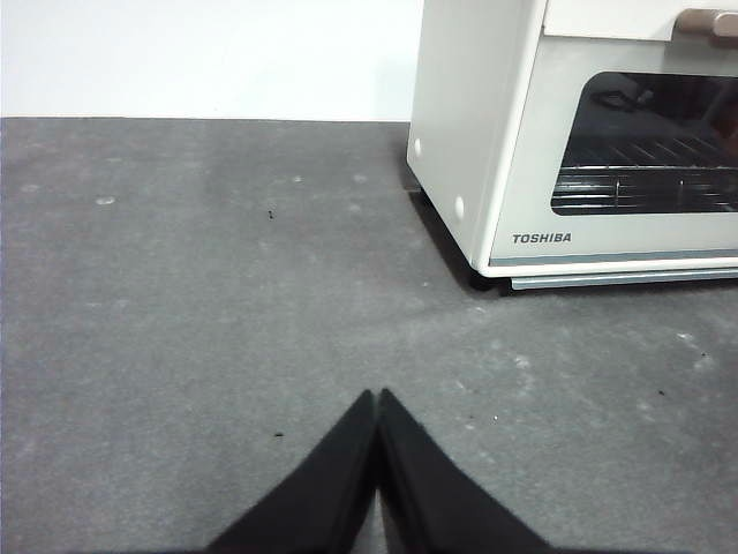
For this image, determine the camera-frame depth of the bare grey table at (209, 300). 35.0 cm
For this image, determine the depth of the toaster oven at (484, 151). 32.2 cm
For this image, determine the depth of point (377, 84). 68.4 cm
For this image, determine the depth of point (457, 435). 27.0 cm
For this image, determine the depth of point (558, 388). 30.4 cm
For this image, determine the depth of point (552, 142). 30.4 cm
